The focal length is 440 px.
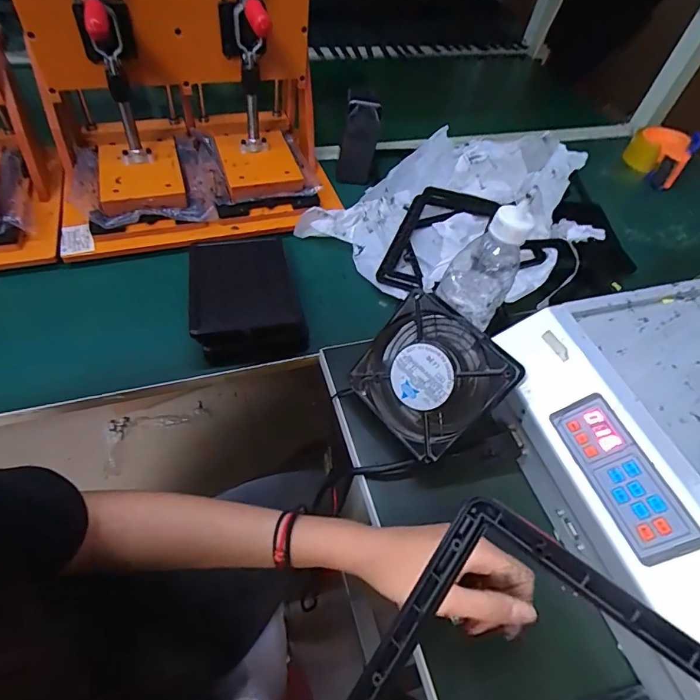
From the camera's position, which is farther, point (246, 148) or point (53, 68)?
point (246, 148)

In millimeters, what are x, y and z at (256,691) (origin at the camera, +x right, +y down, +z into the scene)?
(-108, 385, 506)

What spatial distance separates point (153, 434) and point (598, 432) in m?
1.165

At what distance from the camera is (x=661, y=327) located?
0.408 meters

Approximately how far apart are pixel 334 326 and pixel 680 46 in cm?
87.3

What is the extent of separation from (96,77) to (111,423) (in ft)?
2.969

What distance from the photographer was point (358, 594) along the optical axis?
0.963 meters

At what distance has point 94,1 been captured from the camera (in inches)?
16.80

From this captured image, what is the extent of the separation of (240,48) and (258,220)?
203mm

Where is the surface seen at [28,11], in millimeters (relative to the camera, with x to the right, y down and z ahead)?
(-343, -361, 436)

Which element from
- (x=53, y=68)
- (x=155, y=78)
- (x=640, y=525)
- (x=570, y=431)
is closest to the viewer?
(x=640, y=525)

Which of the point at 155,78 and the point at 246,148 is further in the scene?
the point at 246,148

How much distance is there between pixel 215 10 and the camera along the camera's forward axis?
490 millimetres

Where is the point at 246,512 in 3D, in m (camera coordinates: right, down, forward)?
(-0.086, 0.133, 0.361)

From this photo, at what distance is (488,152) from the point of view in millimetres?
602

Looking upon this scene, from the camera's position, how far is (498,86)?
3.979ft

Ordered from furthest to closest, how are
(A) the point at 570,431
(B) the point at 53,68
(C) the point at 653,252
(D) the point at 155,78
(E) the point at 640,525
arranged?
(C) the point at 653,252
(D) the point at 155,78
(B) the point at 53,68
(A) the point at 570,431
(E) the point at 640,525

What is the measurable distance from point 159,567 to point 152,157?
19.79 inches

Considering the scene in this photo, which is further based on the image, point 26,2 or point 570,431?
point 26,2

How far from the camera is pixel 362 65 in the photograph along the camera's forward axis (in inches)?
40.08

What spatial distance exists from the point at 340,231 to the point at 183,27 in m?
0.310

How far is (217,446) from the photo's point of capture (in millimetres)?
1331

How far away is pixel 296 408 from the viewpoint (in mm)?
1352
